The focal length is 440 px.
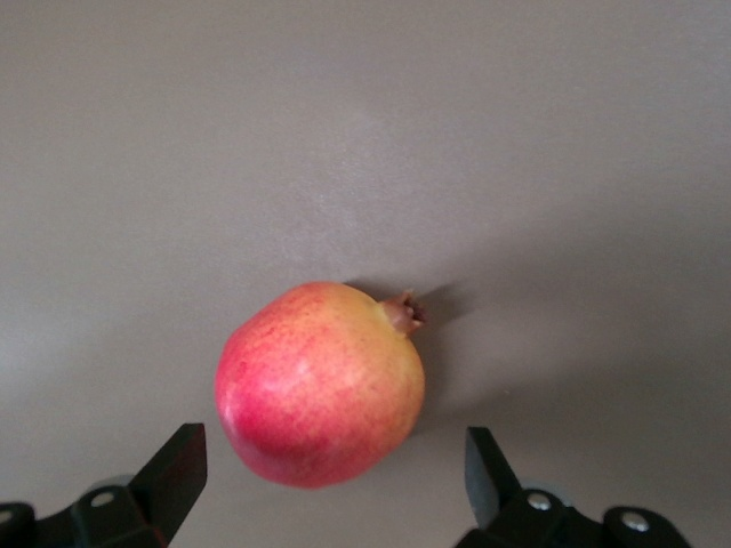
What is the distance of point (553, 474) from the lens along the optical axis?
193 mm

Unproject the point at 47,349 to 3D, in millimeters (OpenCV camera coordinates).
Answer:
(-183, 42, 249)

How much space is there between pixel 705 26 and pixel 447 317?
0.496 ft

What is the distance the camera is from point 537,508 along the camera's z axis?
0.331 feet

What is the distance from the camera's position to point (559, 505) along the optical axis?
10.3cm

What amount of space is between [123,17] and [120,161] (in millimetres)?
72

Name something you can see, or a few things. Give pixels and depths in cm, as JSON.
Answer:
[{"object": "fruit", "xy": [321, 383], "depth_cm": 13.7}]

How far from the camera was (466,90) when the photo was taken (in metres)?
0.19

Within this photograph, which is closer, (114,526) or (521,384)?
(114,526)

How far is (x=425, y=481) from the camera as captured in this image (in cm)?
20.6

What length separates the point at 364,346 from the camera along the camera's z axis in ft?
0.47

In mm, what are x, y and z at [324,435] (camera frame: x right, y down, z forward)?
(-14, 50, 139)

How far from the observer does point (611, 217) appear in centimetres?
18.1

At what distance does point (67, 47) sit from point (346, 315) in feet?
0.71

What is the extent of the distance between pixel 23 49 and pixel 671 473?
0.38 metres

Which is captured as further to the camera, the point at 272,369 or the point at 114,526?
the point at 272,369

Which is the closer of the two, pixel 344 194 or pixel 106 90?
pixel 344 194

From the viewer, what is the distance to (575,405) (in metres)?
0.19
